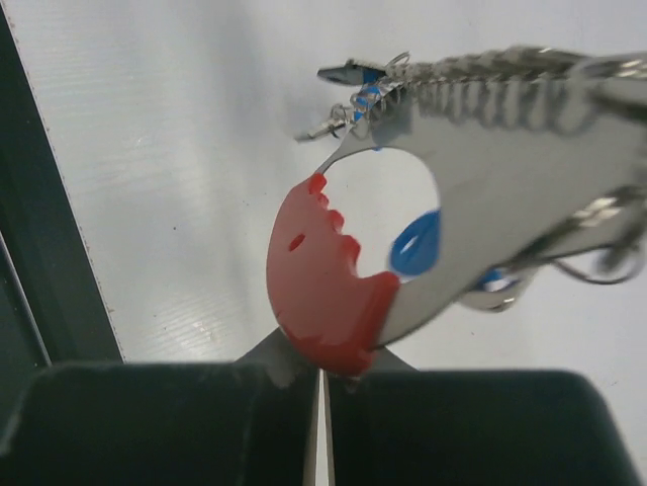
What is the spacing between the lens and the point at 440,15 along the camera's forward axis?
29.7 cm

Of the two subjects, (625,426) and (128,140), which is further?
(625,426)

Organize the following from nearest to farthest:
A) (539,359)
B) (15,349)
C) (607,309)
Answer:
1. (15,349)
2. (539,359)
3. (607,309)

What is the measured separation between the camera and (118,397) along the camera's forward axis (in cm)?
3.2

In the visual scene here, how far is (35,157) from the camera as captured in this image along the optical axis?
0.200 meters

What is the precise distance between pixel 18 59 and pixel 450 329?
33.3cm

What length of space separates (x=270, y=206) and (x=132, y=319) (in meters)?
0.106

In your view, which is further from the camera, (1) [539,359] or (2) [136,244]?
(1) [539,359]

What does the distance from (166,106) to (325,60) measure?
10.8 centimetres

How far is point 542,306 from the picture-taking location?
1.240 ft

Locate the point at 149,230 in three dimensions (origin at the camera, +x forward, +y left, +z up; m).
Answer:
(0.225, 0.101, 0.010)

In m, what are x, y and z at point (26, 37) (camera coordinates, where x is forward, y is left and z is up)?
(0.195, 0.148, 0.104)

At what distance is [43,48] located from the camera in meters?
0.198

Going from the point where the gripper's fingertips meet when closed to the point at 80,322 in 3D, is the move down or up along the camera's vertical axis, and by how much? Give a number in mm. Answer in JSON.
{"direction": "down", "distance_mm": 23}

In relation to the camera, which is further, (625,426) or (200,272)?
(625,426)

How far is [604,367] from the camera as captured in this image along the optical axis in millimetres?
432

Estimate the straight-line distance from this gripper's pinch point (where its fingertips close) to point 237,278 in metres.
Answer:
0.114

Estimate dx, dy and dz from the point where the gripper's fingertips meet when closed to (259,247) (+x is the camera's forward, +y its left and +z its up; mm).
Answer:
(104, 41, 18)

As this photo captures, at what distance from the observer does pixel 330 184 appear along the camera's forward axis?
10.64 inches

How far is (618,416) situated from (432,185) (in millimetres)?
383

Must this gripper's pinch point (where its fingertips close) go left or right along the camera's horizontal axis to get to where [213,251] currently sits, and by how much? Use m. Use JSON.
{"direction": "left", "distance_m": 0.067}

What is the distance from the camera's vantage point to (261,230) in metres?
0.253

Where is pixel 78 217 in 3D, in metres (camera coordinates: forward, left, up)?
(0.210, 0.132, 0.017)

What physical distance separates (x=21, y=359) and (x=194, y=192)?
4.94 inches

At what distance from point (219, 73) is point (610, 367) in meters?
0.493

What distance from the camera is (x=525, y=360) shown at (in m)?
0.375

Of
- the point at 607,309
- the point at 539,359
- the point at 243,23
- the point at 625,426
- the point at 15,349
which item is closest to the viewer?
the point at 15,349
